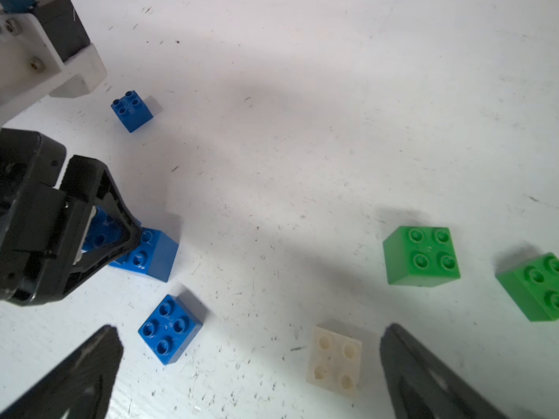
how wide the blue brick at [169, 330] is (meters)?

0.035

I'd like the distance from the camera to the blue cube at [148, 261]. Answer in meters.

0.199

